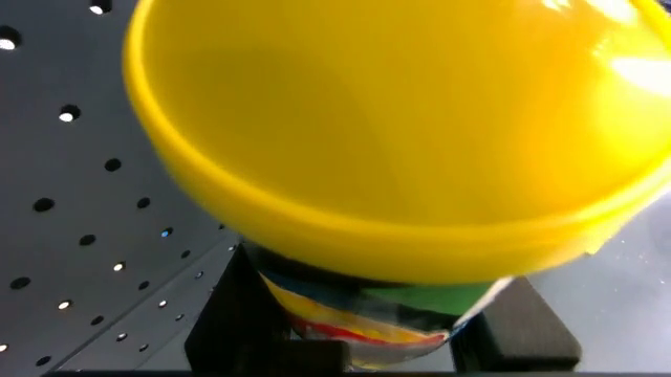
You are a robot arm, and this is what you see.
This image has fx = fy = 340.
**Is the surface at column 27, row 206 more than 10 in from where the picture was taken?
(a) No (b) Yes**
(a) No

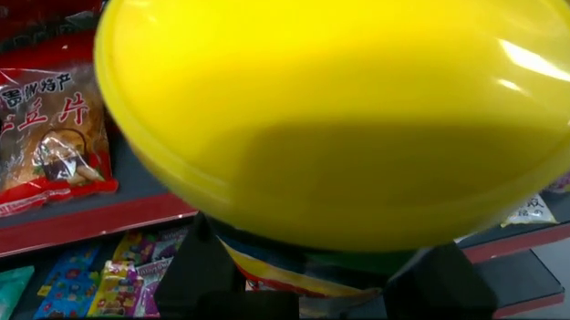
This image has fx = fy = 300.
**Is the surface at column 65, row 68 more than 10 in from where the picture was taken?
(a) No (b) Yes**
(b) Yes

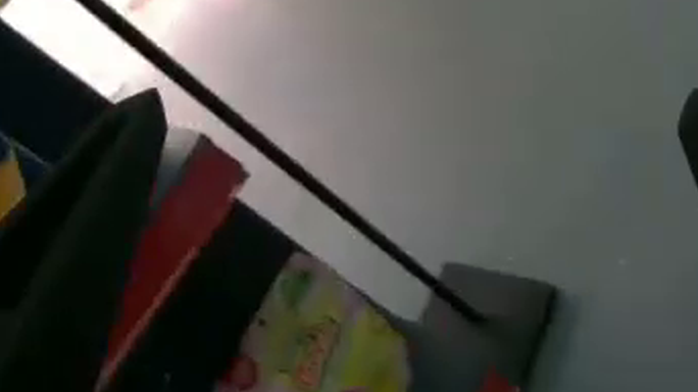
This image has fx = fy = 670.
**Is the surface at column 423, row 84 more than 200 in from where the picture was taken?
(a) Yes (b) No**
(b) No

